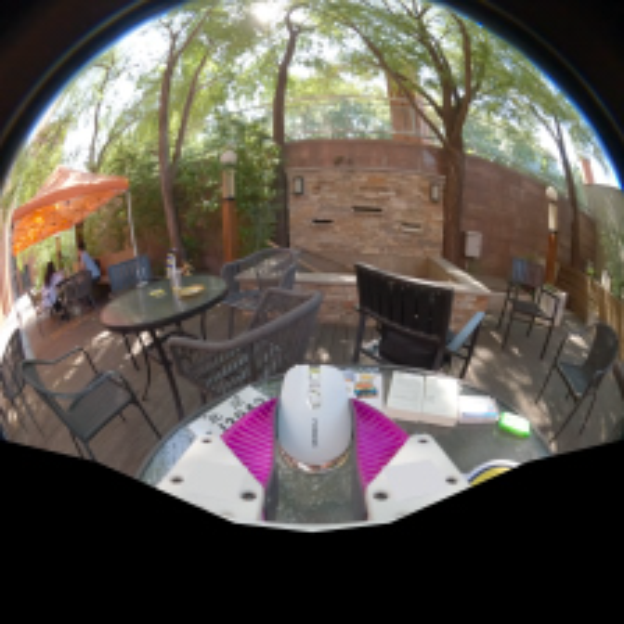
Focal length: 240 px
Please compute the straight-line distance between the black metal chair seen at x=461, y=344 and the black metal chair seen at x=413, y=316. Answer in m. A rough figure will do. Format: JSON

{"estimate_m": 0.24}

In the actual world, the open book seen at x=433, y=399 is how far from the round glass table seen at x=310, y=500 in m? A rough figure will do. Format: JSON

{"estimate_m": 0.30}

